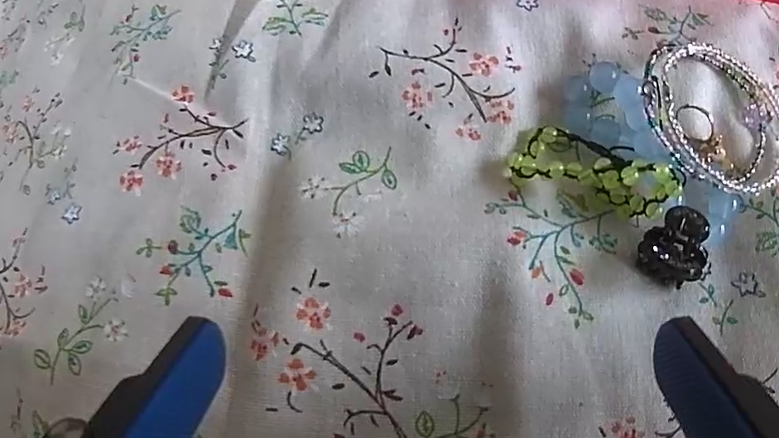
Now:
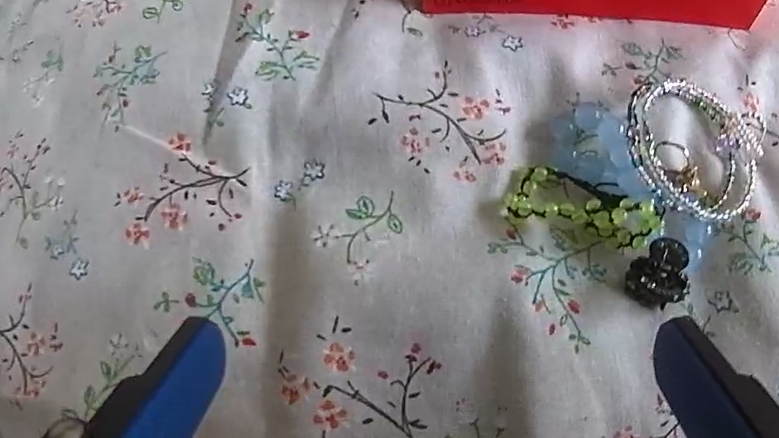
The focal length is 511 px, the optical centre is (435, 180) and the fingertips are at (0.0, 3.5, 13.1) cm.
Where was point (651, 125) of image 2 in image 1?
[672, 87]
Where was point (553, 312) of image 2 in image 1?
[552, 281]
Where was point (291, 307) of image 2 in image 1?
[271, 260]
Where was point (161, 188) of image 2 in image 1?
[159, 137]
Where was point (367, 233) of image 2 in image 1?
[358, 187]
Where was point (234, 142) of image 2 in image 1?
[235, 94]
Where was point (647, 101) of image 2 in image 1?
[668, 61]
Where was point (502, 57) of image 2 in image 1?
[515, 16]
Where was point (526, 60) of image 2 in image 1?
[541, 20]
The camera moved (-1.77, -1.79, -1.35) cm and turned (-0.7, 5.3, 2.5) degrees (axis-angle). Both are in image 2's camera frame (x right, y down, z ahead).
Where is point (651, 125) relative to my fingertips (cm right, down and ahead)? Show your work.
Match in image 1: (672, 87)
Lens distortion: too large to triangulate
Depth by eye ≈ 20.1 cm
Right of the camera ≈ 9.1 cm
Down from the camera ≈ -2.3 cm
Offset = (right, down, depth) - fingertips = (9.1, -2.3, 20.1) - (0.0, 3.5, 13.1) = (9.1, -5.8, 7.0) cm
Between the fingers? no
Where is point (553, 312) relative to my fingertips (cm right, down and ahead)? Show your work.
Match in image 1: (552, 281)
Lens distortion: small
Corrected for the turn = (552, 281) rotated by (0.7, -5.3, -2.5) degrees = (507, 269)
Parallax in x = 507 - 553 = -46 px
Pixels from centre = 507 - 435 = 72 px
Depth = (focal length × move right - pixels from centre × move ahead) / parallax = (511 × (-1.77) - 72 × (-1.35)) / (-46) = (-904.47 - (-97.2)) / (-46) = -807.27 / (-46) = 17.5 cm
Right of the camera ≈ 4.2 cm
Down from the camera ≈ 4.7 cm
Offset = (right, down, depth) - fingertips = (4.2, 4.7, 17.5) - (0.0, 3.5, 13.1) = (4.2, 1.2, 4.4) cm
Between the fingers? no
